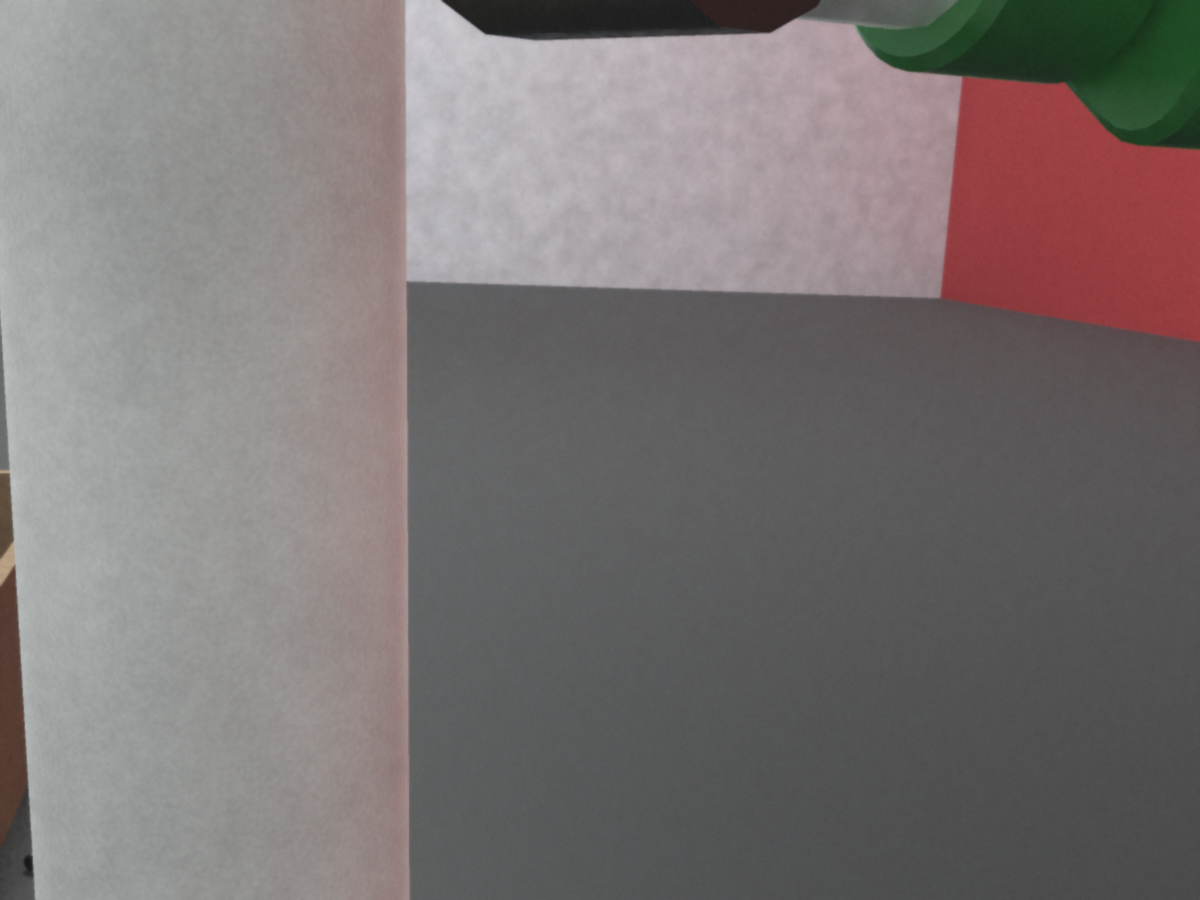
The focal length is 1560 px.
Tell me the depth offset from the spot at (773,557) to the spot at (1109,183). 2731 millimetres
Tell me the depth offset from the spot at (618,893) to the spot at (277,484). -517 millimetres
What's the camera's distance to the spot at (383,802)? 190 millimetres
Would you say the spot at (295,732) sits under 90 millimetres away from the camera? no
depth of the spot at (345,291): 172 millimetres
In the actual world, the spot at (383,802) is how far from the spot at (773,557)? 1149 millimetres
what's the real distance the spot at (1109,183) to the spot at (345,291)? 4169 millimetres
